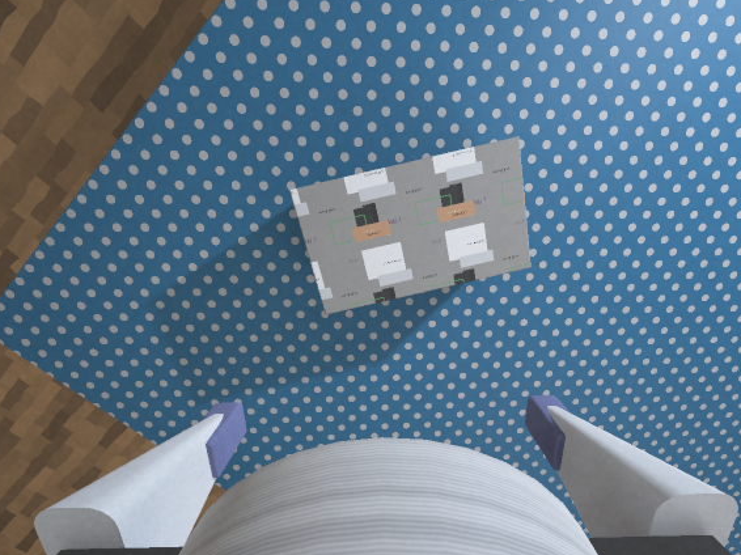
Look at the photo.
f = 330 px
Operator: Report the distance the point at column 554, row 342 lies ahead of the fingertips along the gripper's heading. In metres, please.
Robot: 0.27 metres
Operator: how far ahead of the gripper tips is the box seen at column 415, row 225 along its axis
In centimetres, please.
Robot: 18 centimetres
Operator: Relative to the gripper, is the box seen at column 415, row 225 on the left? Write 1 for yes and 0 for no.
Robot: 0
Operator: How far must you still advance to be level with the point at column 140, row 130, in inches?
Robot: 10 inches
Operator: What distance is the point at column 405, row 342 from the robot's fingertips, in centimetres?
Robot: 27 centimetres
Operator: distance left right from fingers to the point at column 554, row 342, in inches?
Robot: right by 8 inches
